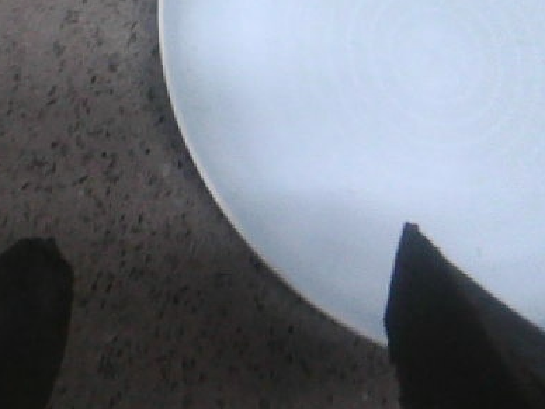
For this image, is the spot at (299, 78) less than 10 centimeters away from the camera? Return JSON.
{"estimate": false}
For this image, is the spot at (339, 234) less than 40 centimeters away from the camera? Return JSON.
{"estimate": true}
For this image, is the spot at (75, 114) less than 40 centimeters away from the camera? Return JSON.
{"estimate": true}
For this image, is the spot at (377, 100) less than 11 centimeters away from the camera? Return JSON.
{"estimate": false}
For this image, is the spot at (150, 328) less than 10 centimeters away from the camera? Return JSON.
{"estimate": false}
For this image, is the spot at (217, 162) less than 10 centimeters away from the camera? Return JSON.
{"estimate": false}
